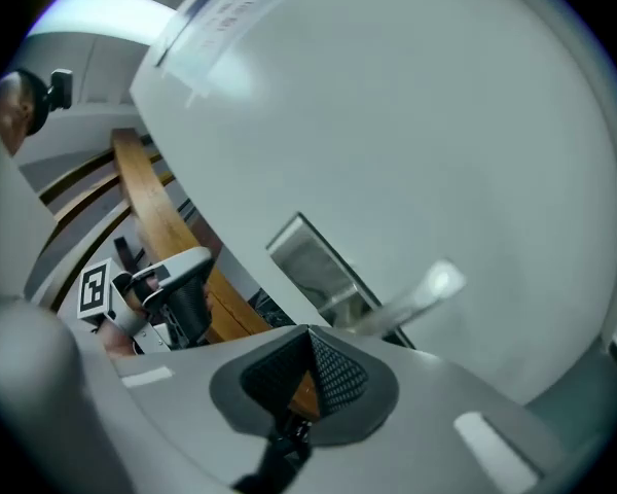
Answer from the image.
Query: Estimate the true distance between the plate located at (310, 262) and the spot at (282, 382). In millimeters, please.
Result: 149 millimetres
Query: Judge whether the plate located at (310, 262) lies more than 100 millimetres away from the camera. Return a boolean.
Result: true
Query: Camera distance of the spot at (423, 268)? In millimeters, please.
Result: 164 millimetres
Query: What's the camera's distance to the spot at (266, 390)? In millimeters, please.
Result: 62 millimetres
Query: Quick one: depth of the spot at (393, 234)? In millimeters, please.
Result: 167 millimetres
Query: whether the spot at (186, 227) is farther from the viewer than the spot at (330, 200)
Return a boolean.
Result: true
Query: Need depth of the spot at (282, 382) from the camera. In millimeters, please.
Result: 74 millimetres
